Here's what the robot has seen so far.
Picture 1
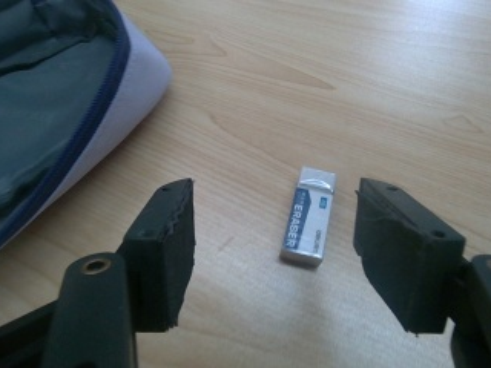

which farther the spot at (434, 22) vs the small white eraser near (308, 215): The spot at (434, 22)
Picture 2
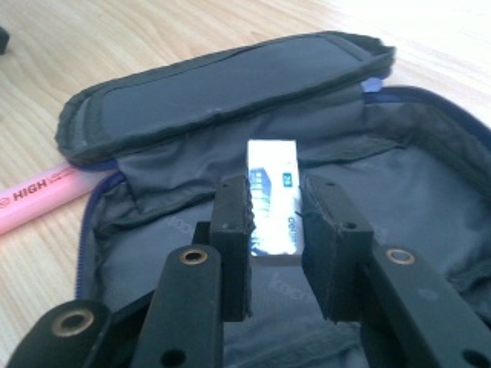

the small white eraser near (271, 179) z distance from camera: 11.1 cm
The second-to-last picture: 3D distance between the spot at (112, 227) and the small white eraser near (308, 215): 9.1 cm
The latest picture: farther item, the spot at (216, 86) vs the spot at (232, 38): The spot at (232, 38)
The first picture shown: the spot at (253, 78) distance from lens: 20.3 cm
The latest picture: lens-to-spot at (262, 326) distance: 14.8 cm
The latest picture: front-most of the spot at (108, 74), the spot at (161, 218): The spot at (161, 218)
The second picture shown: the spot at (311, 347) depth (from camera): 13.9 cm
